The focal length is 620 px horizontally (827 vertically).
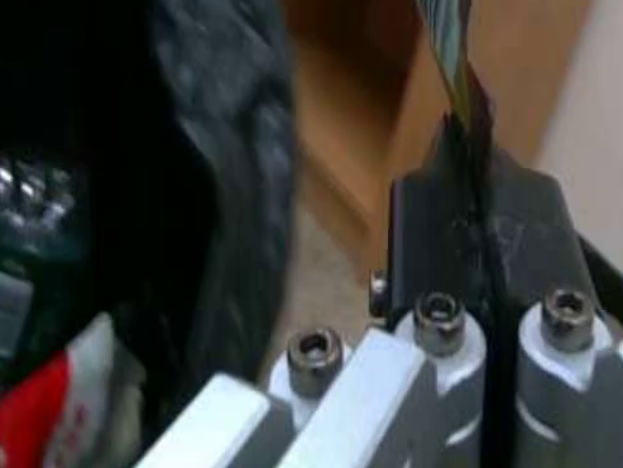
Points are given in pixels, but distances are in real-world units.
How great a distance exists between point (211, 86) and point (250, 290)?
0.047 meters

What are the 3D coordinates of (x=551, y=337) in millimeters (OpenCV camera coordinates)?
(37, 12, 91)

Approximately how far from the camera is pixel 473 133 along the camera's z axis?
12.4cm

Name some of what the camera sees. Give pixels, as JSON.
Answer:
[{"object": "bottle", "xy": [3, 272]}]

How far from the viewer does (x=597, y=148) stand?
31.50 inches

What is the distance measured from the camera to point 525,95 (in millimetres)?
758

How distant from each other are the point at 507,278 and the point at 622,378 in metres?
0.028

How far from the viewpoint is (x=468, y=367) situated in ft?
0.300

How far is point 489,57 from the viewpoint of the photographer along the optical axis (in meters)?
0.667

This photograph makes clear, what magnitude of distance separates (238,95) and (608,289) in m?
0.763

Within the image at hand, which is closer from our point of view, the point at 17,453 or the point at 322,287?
the point at 17,453

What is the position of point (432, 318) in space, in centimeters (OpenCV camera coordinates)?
(1.9, 1.0, 9.6)

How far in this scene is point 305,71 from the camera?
906 millimetres

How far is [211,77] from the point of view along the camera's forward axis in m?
0.186

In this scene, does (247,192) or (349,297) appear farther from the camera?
(349,297)

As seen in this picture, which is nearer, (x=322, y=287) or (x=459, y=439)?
(x=459, y=439)

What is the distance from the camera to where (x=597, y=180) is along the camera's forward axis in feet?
2.645
